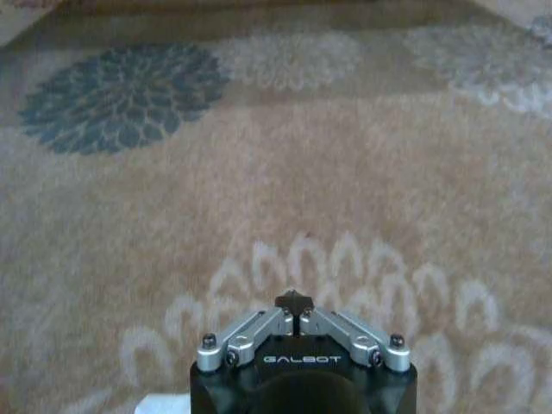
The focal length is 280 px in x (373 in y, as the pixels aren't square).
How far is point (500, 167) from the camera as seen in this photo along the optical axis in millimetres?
365

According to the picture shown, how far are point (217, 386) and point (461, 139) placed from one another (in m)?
0.43

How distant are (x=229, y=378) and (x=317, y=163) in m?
0.29

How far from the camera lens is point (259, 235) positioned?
30.6cm

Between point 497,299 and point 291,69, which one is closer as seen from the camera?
point 497,299

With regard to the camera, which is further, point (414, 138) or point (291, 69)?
point (291, 69)

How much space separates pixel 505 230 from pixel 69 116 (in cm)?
63.6

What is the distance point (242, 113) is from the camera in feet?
1.50

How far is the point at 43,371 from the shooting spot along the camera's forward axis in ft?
0.74

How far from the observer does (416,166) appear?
372 millimetres

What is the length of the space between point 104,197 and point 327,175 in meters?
0.28

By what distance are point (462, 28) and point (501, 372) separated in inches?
26.51

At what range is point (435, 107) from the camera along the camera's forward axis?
458 millimetres

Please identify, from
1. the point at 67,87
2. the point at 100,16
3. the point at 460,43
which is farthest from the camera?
the point at 100,16

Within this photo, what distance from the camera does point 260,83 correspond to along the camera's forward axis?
1.705 ft

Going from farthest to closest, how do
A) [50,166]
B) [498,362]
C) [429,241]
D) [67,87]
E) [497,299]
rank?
[67,87] > [50,166] > [429,241] > [497,299] > [498,362]

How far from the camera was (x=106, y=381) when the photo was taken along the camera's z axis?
0.22m

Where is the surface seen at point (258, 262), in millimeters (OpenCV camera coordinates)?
(-23, 40, 286)

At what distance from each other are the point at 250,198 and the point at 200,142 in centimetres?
12.6

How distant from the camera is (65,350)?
0.773 feet

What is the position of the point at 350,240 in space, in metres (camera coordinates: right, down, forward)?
(0.075, 0.024, 0.300)

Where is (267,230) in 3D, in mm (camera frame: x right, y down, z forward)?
(-15, 17, 310)

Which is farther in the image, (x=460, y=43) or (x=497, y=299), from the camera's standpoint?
(x=460, y=43)
